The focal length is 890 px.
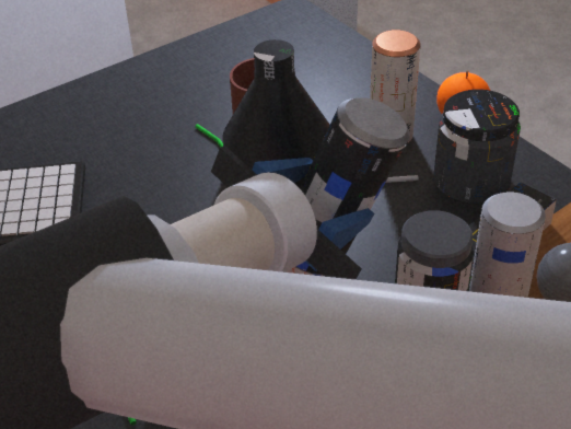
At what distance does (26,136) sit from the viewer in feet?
3.641

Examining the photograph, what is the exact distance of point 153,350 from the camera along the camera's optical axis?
15.71 inches

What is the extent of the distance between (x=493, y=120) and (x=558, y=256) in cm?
16.8

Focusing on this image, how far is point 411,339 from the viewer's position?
0.346 metres

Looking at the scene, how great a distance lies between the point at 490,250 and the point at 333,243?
25.3cm

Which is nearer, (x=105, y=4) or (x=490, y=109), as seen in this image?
(x=490, y=109)

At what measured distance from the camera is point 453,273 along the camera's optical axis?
0.743 metres

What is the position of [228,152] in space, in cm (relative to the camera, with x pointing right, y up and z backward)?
(-4.0, 4.3, -62.0)

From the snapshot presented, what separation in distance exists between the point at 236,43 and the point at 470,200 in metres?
0.448

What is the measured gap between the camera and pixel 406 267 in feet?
2.474

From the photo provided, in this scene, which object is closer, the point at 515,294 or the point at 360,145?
the point at 360,145

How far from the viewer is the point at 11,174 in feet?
3.384

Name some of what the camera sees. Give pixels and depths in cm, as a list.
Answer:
- can [353, 161]: 60.4 cm

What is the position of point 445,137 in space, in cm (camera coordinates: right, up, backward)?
(16.9, 8.2, -95.3)

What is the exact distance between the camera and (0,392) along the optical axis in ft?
1.362

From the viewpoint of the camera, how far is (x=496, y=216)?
779mm

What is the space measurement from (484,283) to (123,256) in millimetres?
459

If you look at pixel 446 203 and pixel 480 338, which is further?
pixel 446 203
